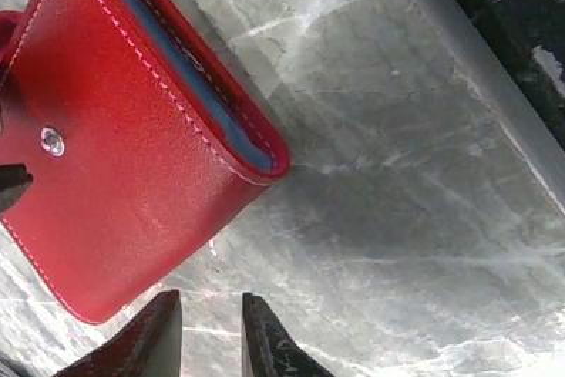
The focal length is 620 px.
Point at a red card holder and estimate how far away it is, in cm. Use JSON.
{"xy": [114, 105], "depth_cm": 15.0}
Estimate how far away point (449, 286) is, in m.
0.139
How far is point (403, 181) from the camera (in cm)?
13.4
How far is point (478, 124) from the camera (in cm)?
11.9
